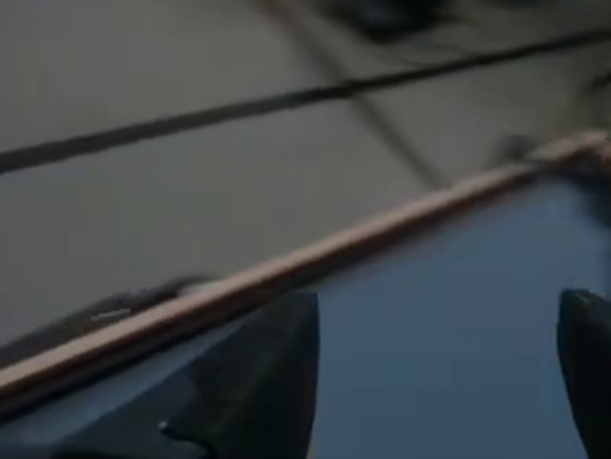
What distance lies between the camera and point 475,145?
2372 millimetres

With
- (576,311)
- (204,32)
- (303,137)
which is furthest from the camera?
(204,32)

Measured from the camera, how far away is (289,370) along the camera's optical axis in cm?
8.5

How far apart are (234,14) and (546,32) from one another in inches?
67.60

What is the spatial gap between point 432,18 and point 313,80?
80.4 centimetres

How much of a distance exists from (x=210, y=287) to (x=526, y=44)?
9.559 feet

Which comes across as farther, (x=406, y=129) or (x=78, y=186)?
(x=406, y=129)

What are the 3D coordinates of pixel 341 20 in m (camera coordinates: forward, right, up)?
(2.712, 0.159, 0.892)

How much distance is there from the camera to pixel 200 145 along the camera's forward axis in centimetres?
198.2

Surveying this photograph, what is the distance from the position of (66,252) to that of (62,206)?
5.83 inches

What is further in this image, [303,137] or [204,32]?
[204,32]

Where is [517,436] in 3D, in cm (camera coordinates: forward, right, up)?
(56.7, 19.3, -18.8)

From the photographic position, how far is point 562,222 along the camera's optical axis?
2.593ft

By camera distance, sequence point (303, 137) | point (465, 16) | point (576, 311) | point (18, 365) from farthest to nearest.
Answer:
point (465, 16), point (303, 137), point (18, 365), point (576, 311)

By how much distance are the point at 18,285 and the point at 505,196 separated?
1174mm

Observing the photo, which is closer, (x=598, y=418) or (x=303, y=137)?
(x=598, y=418)

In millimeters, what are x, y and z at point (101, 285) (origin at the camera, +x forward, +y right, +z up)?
(1585, -471, -131)

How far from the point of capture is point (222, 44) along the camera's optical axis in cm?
235.9

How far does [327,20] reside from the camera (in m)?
2.68

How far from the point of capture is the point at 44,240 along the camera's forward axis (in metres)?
1.63

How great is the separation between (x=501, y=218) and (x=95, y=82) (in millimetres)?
1622

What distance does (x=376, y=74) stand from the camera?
98.76 inches

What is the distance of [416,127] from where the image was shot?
2345mm
